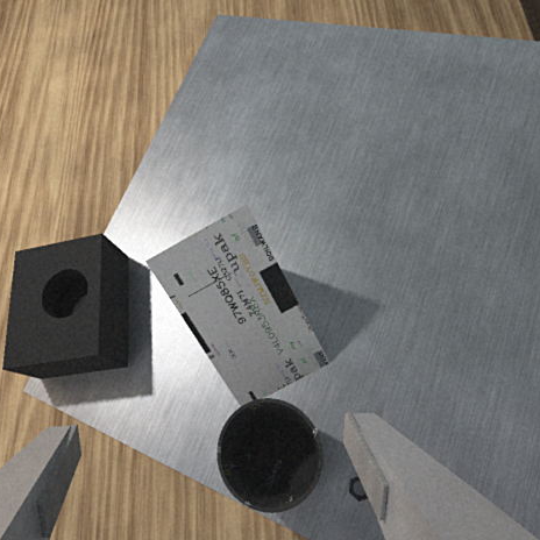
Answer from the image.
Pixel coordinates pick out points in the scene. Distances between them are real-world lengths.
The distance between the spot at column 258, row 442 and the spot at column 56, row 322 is 17 cm.
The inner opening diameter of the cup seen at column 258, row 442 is 6 cm.
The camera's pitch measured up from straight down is 24 deg.
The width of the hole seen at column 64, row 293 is 4 cm.
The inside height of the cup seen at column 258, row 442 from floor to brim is 5 cm.
